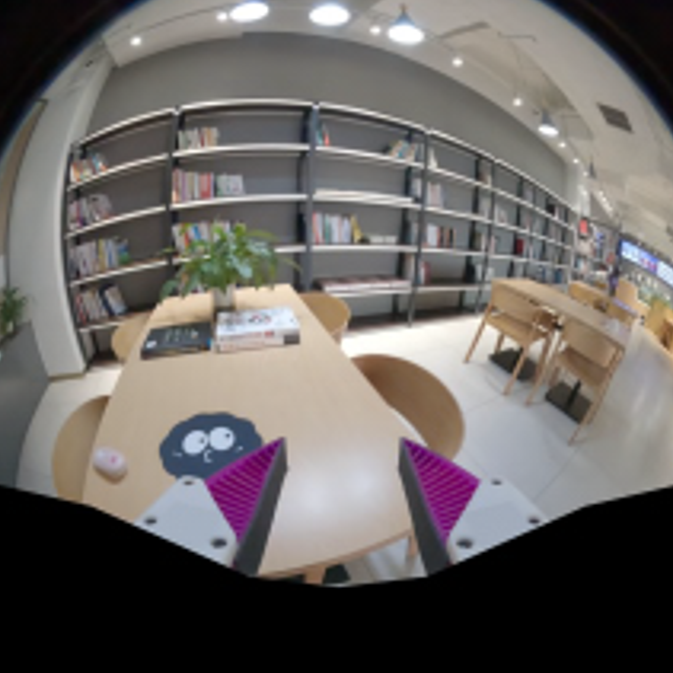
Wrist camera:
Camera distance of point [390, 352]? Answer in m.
2.42
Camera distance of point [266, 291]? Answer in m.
1.37
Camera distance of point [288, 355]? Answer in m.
0.81
